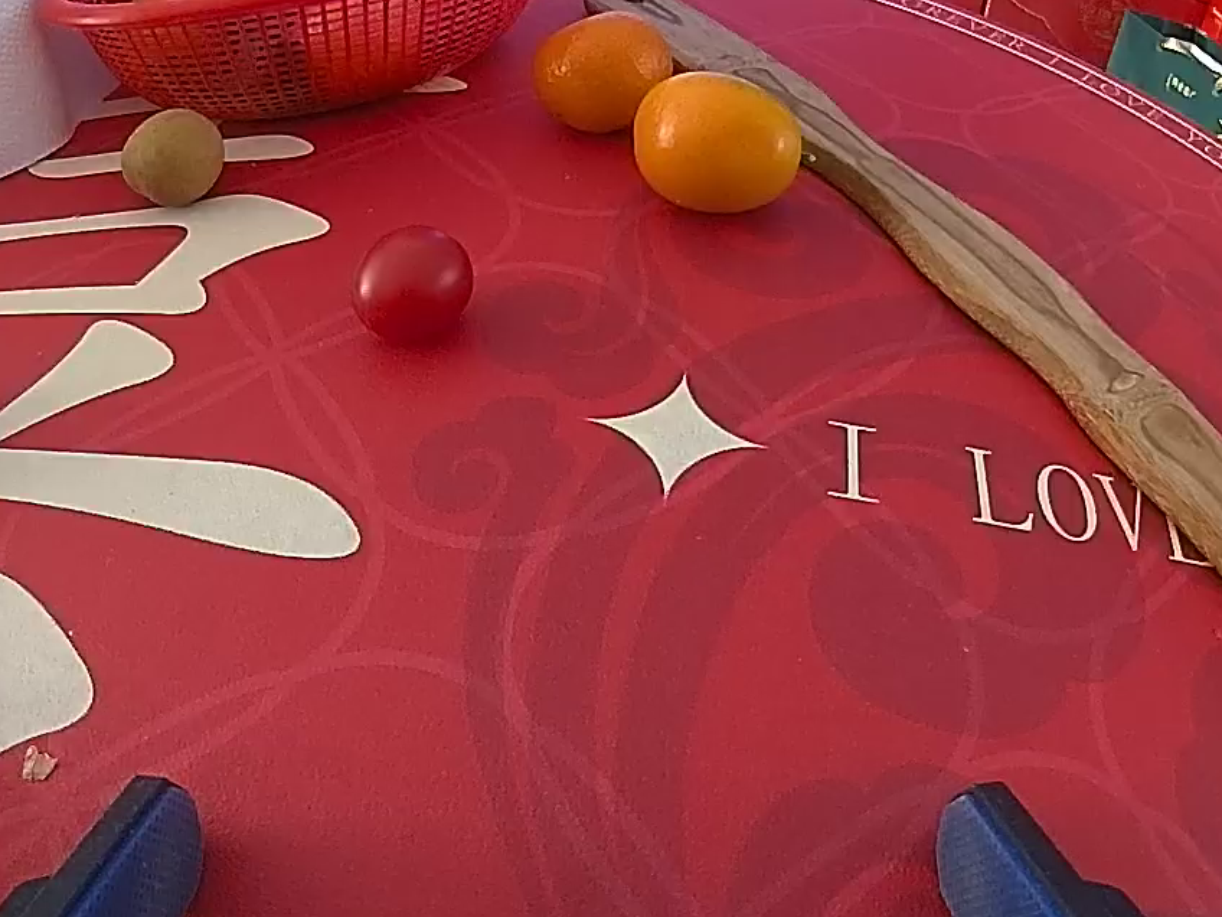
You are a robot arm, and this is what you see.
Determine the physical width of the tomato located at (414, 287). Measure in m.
Just about 0.022 m.
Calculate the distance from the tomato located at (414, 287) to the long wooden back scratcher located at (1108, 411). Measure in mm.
That's roughly 136 mm.
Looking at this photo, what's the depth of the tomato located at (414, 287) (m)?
It's 0.158 m away.
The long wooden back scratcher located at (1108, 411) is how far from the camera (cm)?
The depth is 15.0 cm.
